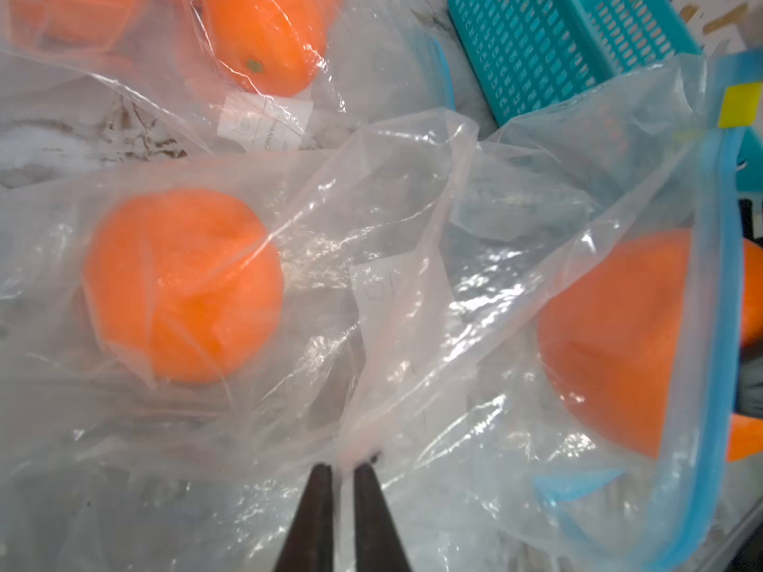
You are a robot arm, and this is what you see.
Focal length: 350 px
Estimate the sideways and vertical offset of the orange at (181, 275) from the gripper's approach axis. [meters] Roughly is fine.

0.06 meters left, 0.03 meters up

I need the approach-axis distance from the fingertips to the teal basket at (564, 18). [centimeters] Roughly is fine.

26 centimeters

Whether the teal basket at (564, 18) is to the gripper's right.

Yes

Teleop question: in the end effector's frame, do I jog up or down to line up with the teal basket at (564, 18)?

Up

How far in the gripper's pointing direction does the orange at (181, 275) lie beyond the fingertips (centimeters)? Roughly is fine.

6 centimeters

